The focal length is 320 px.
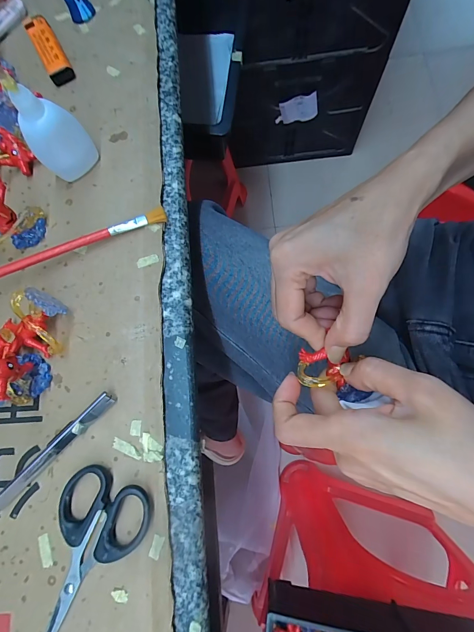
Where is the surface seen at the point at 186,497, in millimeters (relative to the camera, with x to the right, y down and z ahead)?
(-38, 135, 241)

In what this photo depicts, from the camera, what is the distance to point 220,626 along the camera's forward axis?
736 millimetres

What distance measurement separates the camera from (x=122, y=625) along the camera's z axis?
0.719 feet

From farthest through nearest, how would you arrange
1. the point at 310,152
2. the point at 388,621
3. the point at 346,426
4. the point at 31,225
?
1. the point at 310,152
2. the point at 388,621
3. the point at 31,225
4. the point at 346,426

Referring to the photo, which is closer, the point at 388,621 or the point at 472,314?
the point at 472,314

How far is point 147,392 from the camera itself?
0.825 ft

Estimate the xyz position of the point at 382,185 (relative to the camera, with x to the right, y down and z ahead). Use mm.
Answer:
(82, -74, 184)

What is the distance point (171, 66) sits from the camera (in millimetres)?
335

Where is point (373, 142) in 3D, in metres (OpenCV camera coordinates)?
(0.474, -0.600, 1.123)

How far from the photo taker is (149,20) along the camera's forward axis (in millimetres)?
340

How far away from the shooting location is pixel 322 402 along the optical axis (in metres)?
0.210

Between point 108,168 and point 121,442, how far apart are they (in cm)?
24.2

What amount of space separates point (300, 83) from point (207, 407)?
2.692 ft

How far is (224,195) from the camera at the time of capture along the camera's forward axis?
101.5cm

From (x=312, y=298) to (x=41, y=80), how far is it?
1.159 ft

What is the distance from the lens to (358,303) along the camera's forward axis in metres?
0.185

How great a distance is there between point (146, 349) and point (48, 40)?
1.089ft

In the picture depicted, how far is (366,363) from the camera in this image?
0.632ft

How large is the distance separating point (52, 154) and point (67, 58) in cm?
14.7

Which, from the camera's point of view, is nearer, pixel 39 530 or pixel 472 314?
pixel 39 530

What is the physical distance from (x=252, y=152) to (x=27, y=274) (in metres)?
0.948

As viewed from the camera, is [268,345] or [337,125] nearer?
[268,345]

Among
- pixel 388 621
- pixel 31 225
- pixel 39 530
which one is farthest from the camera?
pixel 388 621
